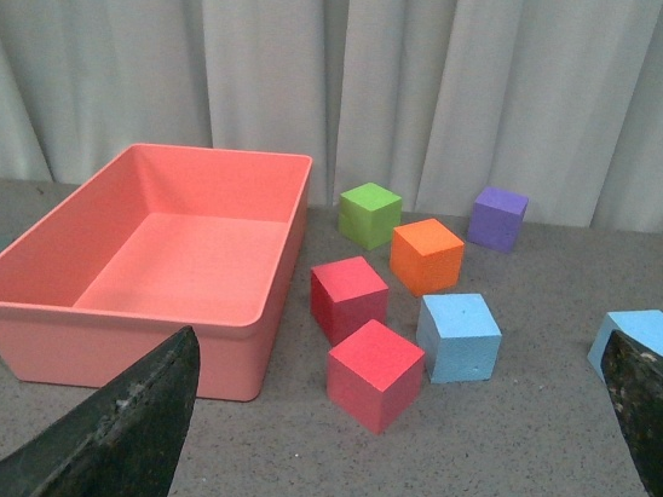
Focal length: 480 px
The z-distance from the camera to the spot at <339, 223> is 675 mm.
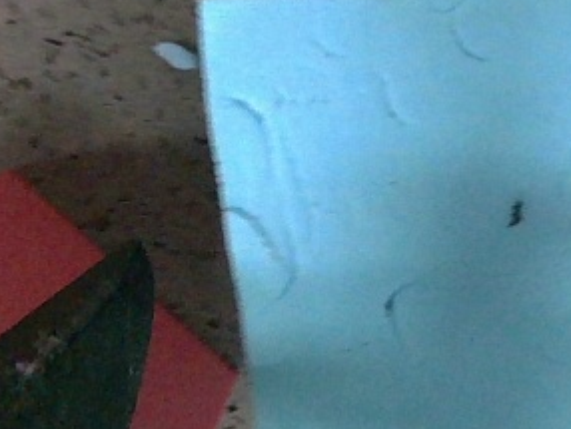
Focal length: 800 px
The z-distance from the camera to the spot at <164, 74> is 146 mm.
